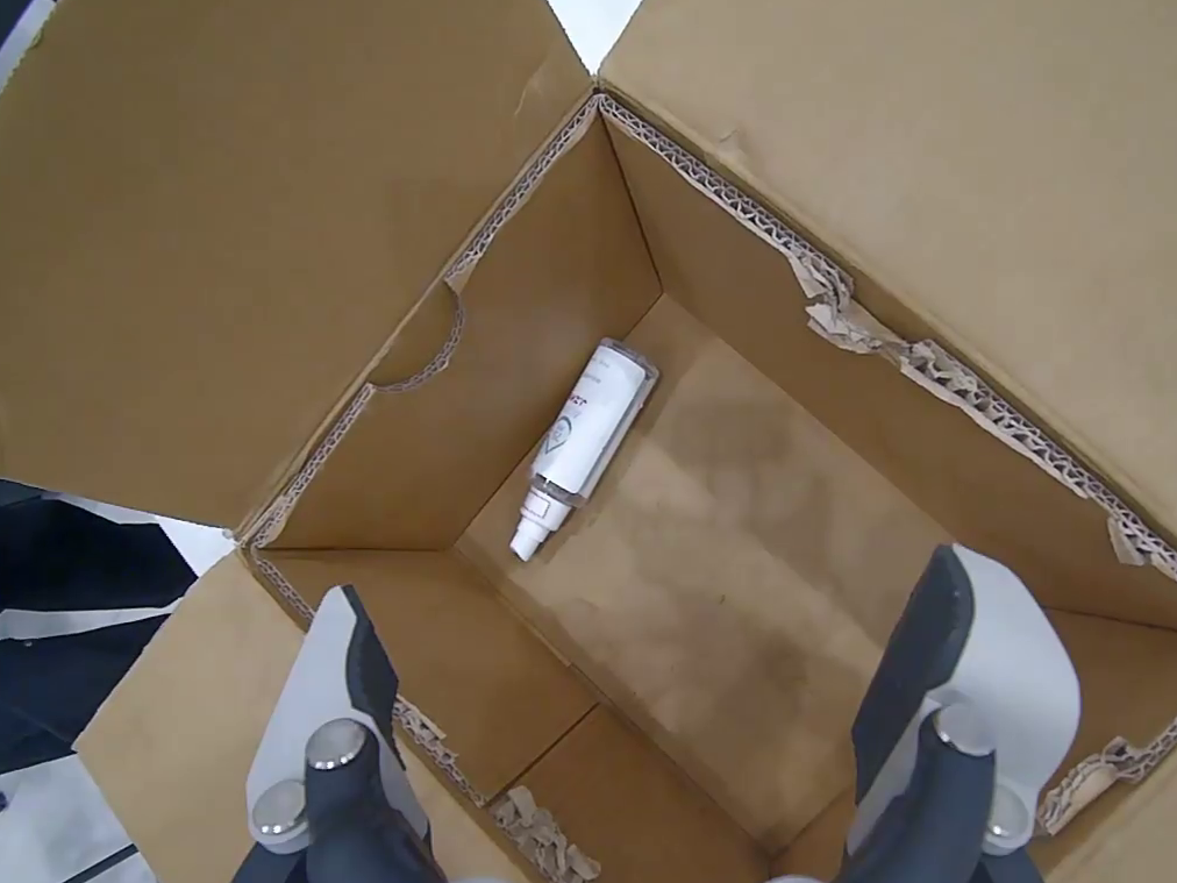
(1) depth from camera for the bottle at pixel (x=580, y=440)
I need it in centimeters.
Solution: 32.2 cm
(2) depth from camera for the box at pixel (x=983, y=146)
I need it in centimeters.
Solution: 16.6 cm
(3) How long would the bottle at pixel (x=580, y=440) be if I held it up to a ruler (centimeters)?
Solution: 14.0 cm
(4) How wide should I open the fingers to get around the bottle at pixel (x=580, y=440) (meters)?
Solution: 0.040 m
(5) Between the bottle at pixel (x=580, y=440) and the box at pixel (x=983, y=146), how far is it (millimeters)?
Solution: 226 mm
